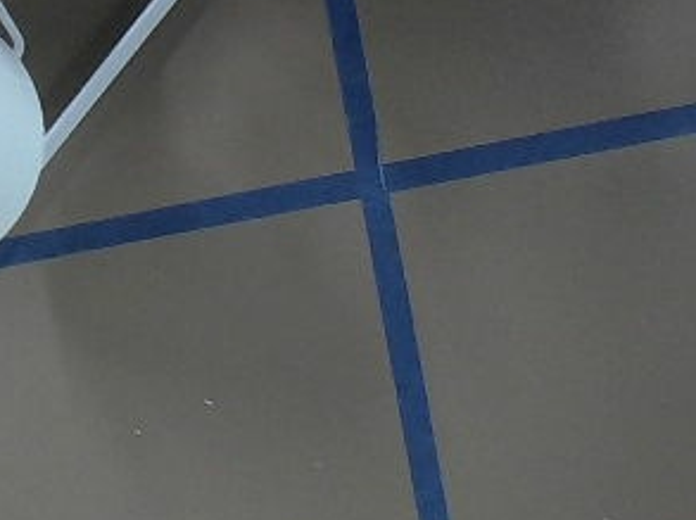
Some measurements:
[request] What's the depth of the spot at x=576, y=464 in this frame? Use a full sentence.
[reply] The spot at x=576, y=464 is at a depth of 371mm.
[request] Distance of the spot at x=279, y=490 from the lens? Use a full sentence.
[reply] In this image, the depth of the spot at x=279, y=490 is roughly 369mm.
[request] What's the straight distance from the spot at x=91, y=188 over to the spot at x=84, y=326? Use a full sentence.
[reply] As the crow flies, the spot at x=91, y=188 to the spot at x=84, y=326 is 48mm.
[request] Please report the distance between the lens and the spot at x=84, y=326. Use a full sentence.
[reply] The estimated depth of the spot at x=84, y=326 from the camera is 375mm.
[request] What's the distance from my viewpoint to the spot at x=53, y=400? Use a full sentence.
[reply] The spot at x=53, y=400 sits 372mm from the camera.
